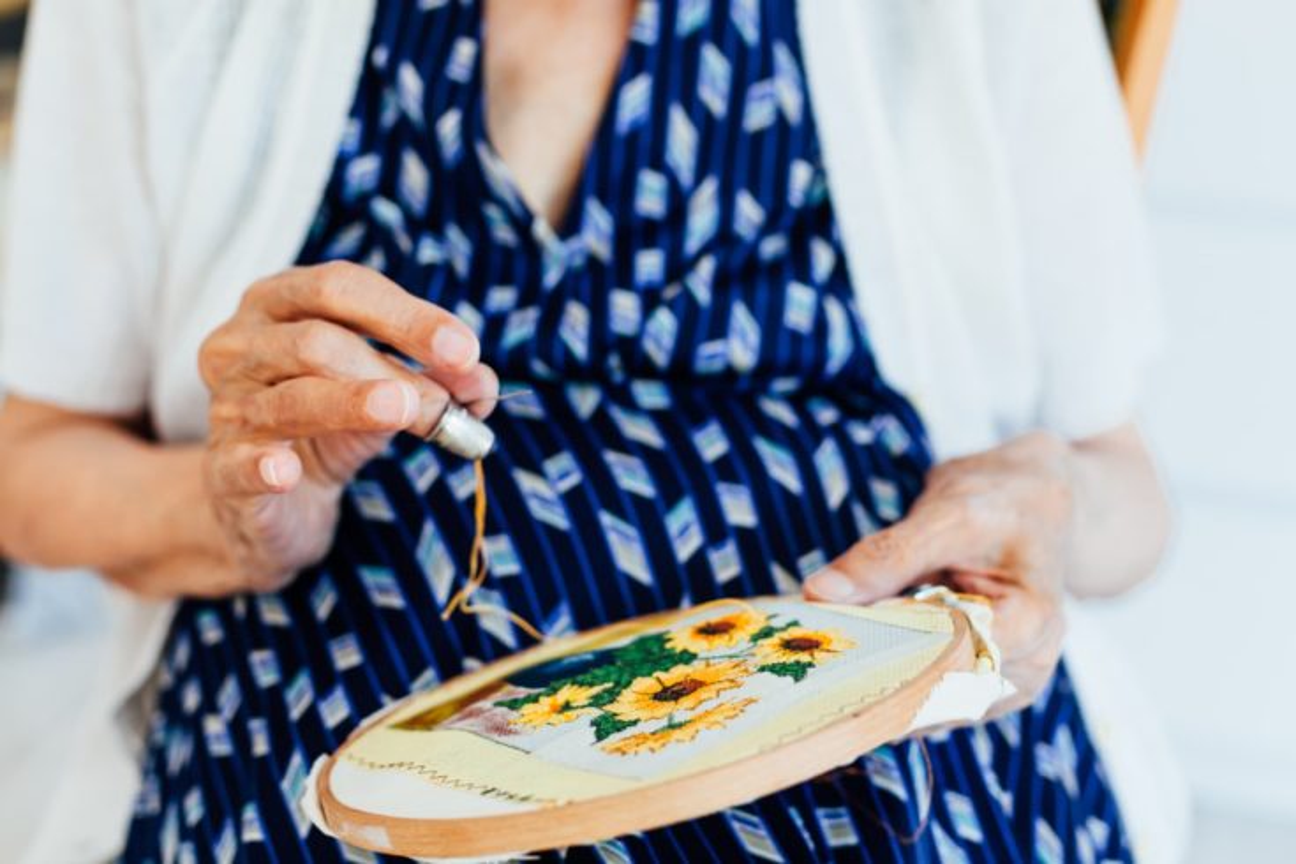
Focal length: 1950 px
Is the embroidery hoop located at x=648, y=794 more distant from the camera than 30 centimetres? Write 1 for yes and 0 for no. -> 1
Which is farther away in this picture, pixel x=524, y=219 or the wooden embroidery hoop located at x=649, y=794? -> pixel x=524, y=219
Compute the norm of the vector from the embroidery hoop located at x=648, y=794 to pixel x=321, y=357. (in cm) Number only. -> 20.6
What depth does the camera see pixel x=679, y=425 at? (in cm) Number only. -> 78.6
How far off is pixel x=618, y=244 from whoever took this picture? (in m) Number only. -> 0.802
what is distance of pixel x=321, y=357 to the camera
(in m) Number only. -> 0.664
